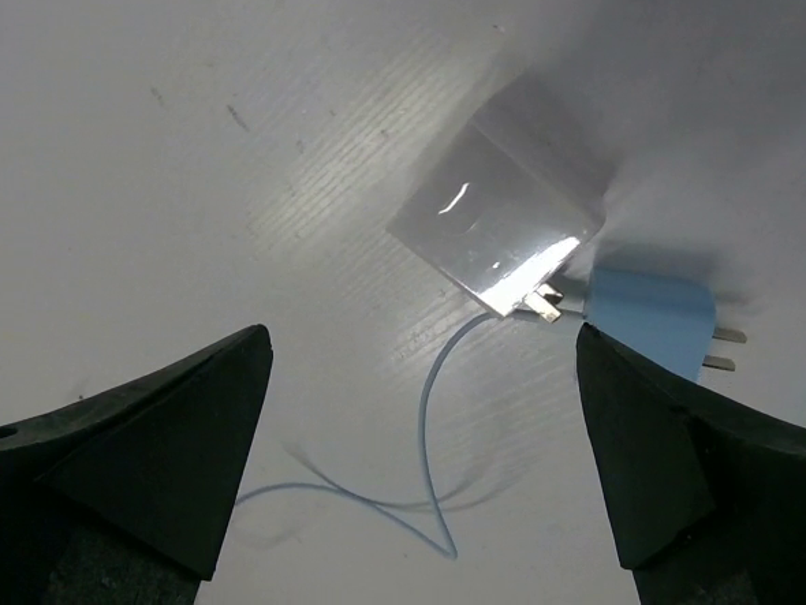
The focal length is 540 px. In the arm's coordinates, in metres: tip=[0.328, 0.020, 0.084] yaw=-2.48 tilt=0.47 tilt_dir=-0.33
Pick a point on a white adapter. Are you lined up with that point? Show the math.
White adapter: pixel (506, 208)
Where the gripper would land: (464, 261)
Offset right in the picture ~ 0.013 m
Offset up in the picture ~ 0.022 m
Picture right, in the arm's axes = (cos(yaw), sin(yaw)) = (cos(-2.48), sin(-2.48)) = (-0.789, -0.614)
Picture up, in the arm's axes = (-sin(yaw), cos(yaw)) = (0.614, -0.789)
Move = offset right * picture right + offset up * picture up = 0.013 * (-0.789, -0.614) + 0.022 * (0.614, -0.789) = (0.003, -0.025) m
New position = tip + move = (0.328, 0.020) + (0.003, -0.025) = (0.331, -0.005) m
Length of the move = sqrt(0.003**2 + (-0.025)**2) = 0.025 m
Lined up (within 0.02 m)? 0.025 >= 0.02, so no
